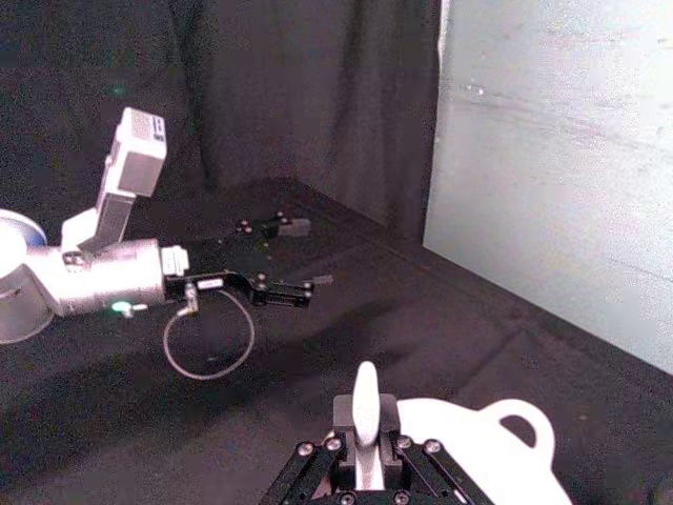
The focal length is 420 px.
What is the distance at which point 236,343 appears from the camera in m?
0.465

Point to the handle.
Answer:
(365, 400)

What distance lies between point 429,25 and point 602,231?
0.486 m

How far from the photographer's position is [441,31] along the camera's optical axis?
79.2cm

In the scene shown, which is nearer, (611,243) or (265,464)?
(265,464)

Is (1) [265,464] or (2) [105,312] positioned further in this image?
(2) [105,312]

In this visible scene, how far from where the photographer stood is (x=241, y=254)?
39.4cm

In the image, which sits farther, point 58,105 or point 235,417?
point 58,105

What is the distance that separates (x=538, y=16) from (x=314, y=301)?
592 mm

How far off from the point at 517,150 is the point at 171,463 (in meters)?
0.741

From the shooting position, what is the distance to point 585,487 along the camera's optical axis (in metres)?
0.329

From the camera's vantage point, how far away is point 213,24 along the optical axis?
0.671 meters

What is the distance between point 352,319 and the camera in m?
0.497

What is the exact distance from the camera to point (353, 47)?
782mm

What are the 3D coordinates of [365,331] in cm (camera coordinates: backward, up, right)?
(-47.9, -9.1, 3.5)

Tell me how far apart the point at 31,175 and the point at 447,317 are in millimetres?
660

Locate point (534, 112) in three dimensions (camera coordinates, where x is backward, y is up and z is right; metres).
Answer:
(-0.727, 0.250, 0.352)

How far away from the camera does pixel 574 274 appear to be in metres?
0.766

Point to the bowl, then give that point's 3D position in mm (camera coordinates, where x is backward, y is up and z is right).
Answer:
(494,453), at (-291, -142, 113)
